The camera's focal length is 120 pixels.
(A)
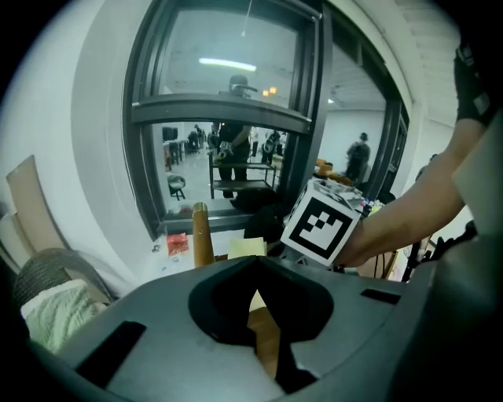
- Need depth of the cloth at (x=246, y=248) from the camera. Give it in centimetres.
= 21.5
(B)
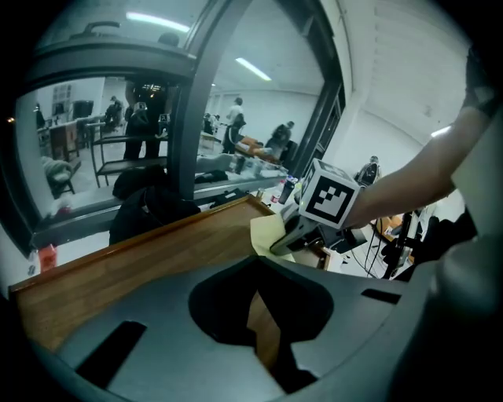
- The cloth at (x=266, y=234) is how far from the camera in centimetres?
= 24.9
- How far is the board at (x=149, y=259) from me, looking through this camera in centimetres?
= 14.1
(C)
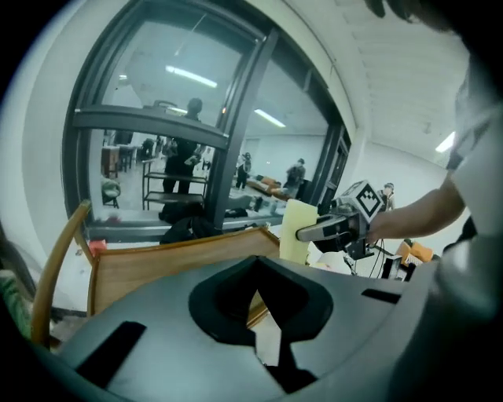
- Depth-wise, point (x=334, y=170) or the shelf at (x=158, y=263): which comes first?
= shelf at (x=158, y=263)
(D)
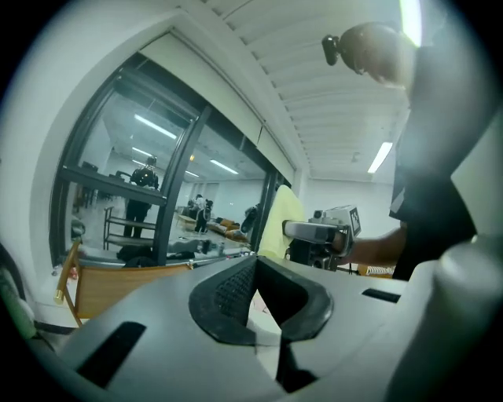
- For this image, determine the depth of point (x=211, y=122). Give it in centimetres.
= 122.0
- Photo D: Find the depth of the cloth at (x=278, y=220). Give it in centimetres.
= 16.9
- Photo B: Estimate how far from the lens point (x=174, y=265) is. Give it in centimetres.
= 15.4
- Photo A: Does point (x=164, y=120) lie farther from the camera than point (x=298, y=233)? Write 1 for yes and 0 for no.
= 1
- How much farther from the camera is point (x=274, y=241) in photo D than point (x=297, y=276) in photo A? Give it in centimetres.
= 9.0
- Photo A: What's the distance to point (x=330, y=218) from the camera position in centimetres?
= 10.8
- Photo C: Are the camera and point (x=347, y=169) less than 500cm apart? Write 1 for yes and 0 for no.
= 1
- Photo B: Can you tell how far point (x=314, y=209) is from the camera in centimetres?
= 14.7
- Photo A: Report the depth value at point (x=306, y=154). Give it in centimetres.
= 61.7
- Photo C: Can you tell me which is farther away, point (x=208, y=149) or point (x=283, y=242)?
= point (x=208, y=149)
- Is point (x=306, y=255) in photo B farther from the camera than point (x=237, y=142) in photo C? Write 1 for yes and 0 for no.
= 0
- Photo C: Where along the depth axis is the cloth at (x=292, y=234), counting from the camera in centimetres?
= 22.7
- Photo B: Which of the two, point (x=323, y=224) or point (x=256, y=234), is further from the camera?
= point (x=256, y=234)
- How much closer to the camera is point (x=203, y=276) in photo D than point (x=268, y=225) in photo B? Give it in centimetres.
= 18.8
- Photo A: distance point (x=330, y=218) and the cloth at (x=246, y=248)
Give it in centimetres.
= 15.8
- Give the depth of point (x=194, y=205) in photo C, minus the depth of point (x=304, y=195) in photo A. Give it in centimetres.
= 77.3
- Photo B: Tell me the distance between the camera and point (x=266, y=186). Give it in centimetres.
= 121.9
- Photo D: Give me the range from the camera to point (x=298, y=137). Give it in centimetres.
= 221.3
